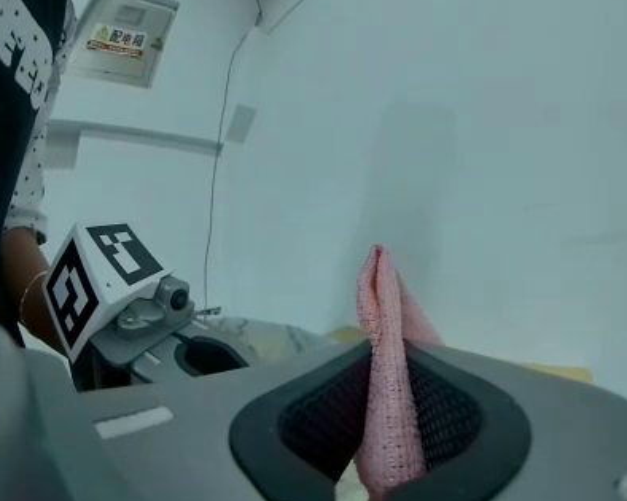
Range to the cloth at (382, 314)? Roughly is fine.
10 centimetres
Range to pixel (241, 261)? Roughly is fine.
124 centimetres
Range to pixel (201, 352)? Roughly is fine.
20 centimetres
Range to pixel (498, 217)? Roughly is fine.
35 centimetres
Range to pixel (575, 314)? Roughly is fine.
25 centimetres
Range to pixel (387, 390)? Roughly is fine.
8 centimetres
